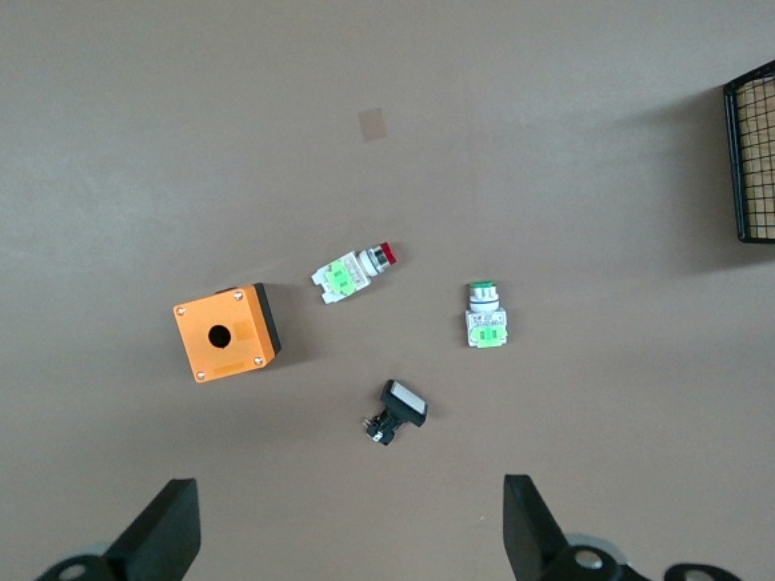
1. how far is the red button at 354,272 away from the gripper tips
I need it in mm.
355 mm
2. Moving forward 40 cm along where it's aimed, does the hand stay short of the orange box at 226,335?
no
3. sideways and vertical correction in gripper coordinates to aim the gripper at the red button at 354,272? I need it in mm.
23 mm left / 53 mm up
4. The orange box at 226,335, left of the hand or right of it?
left
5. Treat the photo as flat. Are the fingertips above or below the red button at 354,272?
below
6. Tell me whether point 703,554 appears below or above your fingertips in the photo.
below
